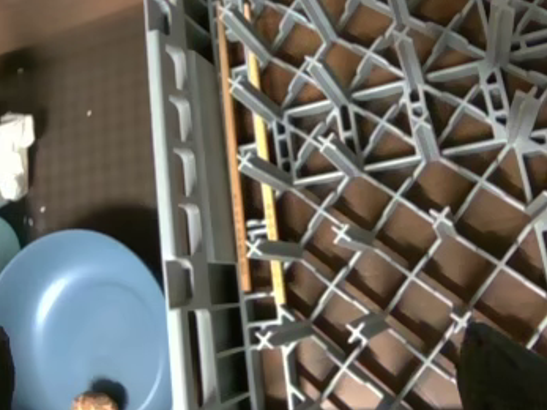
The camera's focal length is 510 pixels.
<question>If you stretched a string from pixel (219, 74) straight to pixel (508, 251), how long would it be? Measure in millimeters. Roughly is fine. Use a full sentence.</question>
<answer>As the crow flies, pixel (219, 74) to pixel (508, 251) is 245 millimetres.</answer>
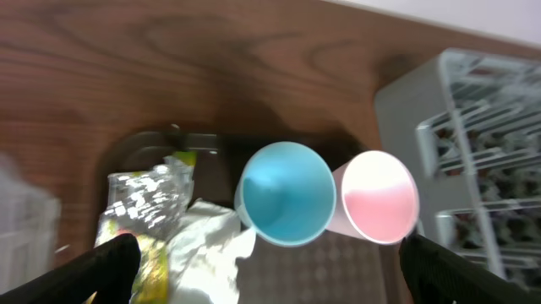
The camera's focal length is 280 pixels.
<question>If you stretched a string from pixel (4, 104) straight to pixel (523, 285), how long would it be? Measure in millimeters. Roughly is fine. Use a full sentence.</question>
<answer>As the crow flies, pixel (4, 104) to pixel (523, 285) is 594 millimetres.</answer>
